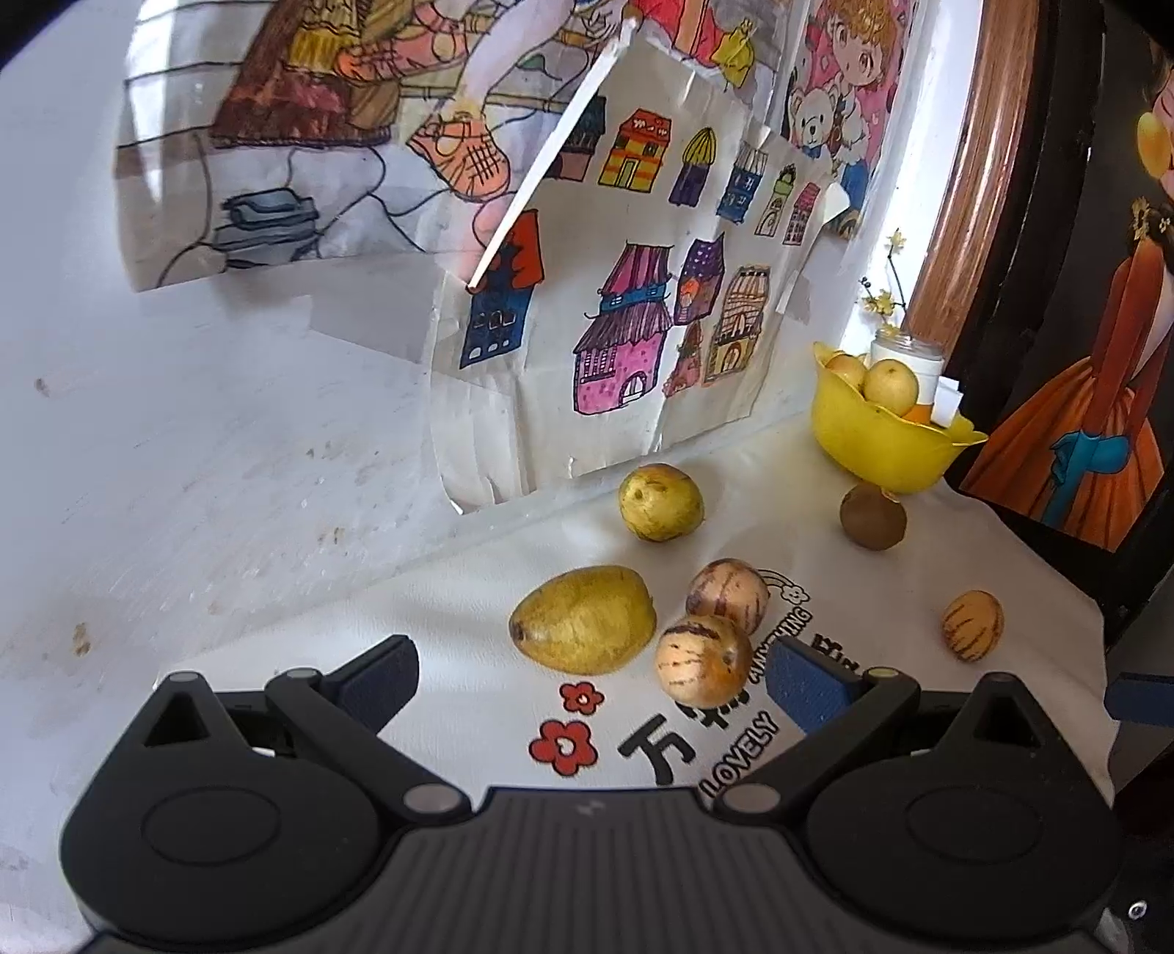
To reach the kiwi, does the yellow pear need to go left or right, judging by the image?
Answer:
Right
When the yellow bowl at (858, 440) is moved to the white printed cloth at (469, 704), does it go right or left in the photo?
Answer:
Left
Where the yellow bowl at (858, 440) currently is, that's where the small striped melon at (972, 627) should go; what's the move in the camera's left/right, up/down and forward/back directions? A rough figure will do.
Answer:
Left by 0.01 metres, up by 0.16 metres, forward by 0.18 metres
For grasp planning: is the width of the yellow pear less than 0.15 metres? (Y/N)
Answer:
Y
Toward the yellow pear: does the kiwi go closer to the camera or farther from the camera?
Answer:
Closer
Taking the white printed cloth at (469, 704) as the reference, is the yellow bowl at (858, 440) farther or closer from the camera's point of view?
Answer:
Farther
